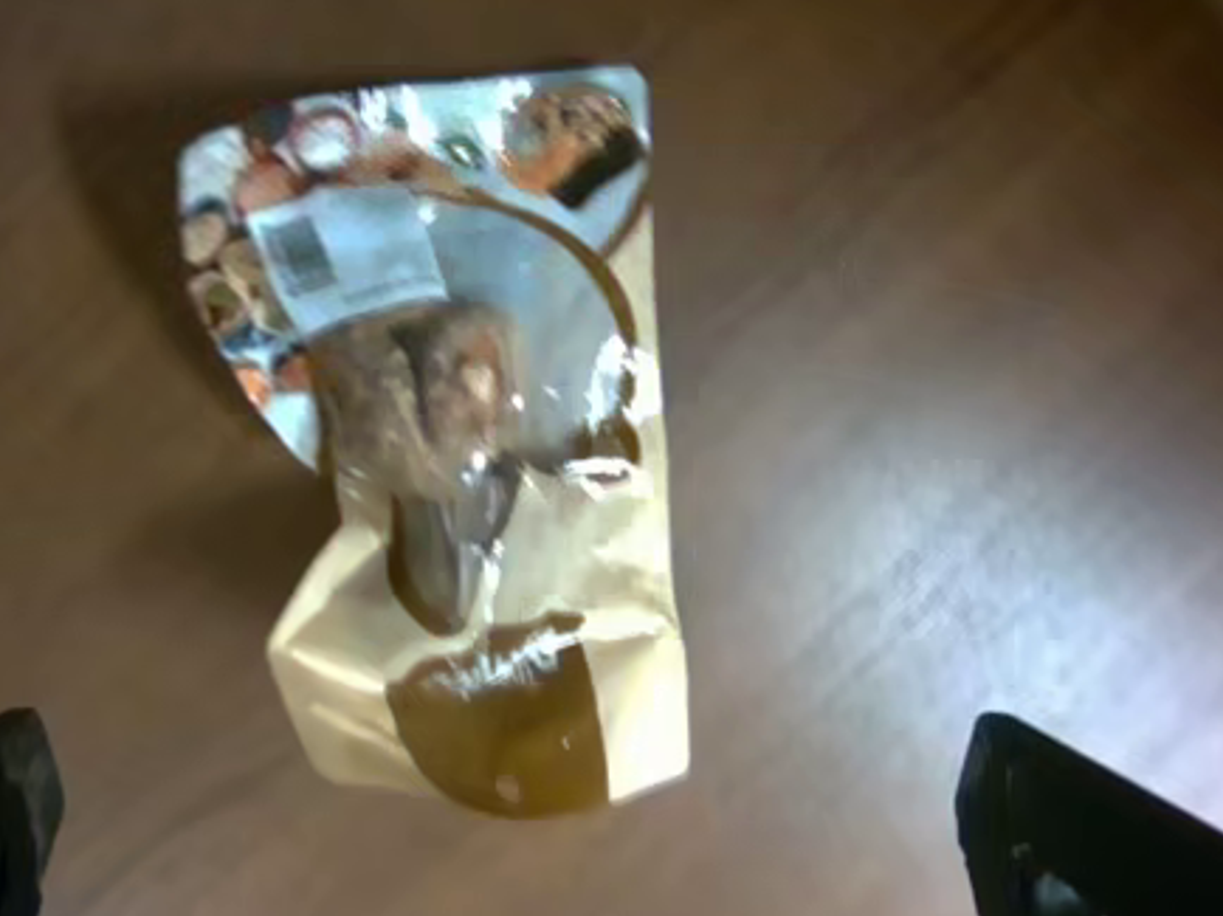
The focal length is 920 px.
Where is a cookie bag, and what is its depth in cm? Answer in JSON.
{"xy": [415, 215], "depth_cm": 27.0}
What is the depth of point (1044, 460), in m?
0.332
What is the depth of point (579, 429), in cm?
30.0
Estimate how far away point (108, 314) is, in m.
0.286
